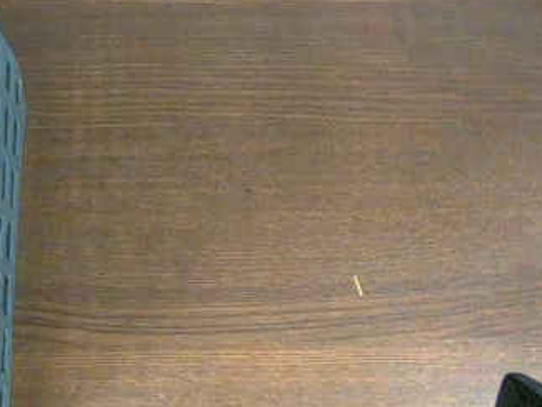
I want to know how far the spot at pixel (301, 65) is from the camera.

451 millimetres

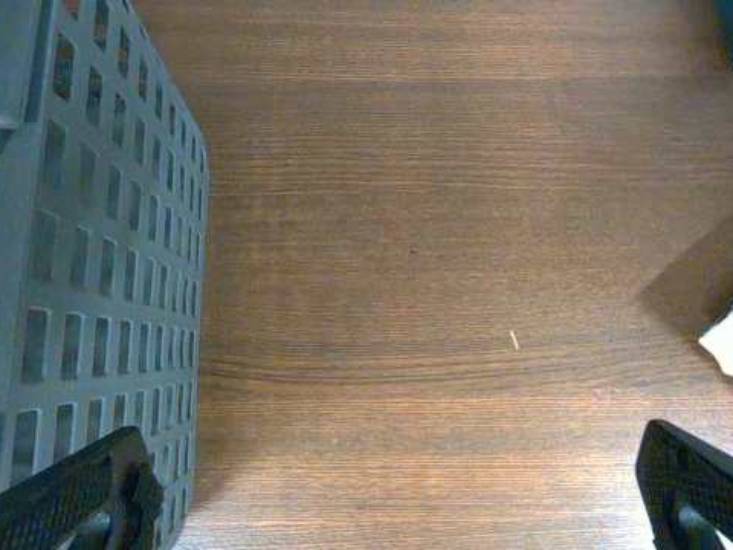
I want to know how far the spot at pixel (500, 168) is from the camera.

433 millimetres

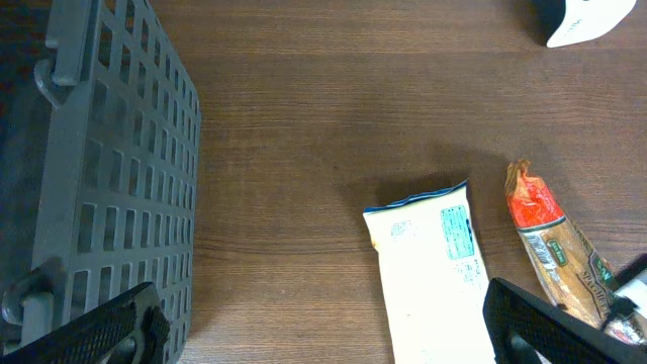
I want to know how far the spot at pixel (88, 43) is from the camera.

180 millimetres

